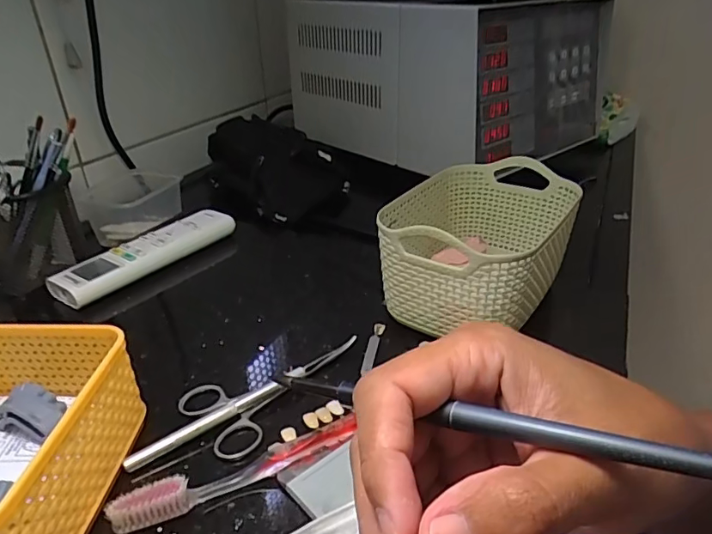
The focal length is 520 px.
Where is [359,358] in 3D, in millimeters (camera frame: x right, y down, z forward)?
(3, 65, 365)

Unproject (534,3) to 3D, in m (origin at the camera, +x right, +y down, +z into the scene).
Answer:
(0.216, -0.319, 0.631)

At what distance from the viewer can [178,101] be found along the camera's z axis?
1.251 meters

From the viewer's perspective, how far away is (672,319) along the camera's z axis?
3.666 ft

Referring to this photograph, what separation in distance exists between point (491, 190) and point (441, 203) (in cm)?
4.8

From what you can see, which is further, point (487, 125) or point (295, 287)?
point (487, 125)

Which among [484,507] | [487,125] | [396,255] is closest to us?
[484,507]

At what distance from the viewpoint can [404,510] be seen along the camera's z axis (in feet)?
0.422

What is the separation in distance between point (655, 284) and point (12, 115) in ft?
3.803

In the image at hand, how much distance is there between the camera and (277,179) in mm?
623

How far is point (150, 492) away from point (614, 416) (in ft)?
0.693

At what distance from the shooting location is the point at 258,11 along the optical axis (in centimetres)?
93.5

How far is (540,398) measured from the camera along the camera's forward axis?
0.159 meters

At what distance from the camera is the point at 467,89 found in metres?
0.661

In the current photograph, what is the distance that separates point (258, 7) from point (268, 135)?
1.327 ft

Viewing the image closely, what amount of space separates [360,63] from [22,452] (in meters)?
0.605

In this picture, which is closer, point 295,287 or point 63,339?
point 63,339

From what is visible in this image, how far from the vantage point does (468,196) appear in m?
0.475

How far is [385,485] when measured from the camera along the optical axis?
0.133m

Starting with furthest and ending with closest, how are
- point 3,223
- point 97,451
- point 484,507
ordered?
point 3,223 > point 97,451 > point 484,507

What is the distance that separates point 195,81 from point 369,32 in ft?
2.065

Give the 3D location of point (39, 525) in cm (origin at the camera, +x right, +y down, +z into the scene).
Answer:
(-13.3, 10.9, 21.5)

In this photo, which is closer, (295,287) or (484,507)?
(484,507)
